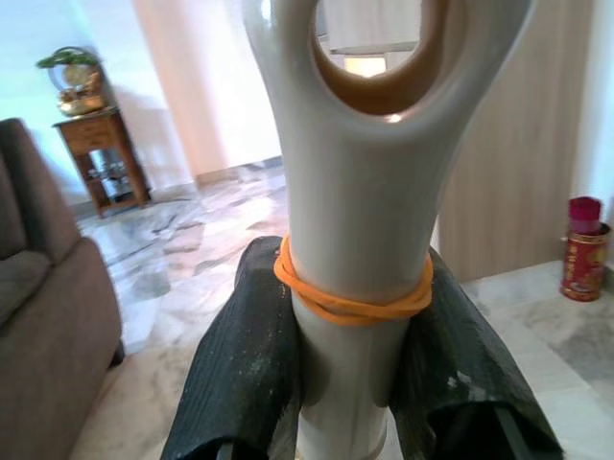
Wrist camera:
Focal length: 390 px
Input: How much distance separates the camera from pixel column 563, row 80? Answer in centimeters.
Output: It's about 105.0 centimeters away.
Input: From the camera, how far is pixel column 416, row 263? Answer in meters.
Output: I'd say 0.060 meters.
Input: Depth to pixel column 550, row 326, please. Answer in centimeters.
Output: Roughly 106.7 centimeters.
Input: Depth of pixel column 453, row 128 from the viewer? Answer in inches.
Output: It's about 2.8 inches away.
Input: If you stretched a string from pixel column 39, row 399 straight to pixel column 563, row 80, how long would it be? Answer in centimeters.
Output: Just about 148.8 centimeters.
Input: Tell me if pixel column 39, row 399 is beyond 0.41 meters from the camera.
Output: yes
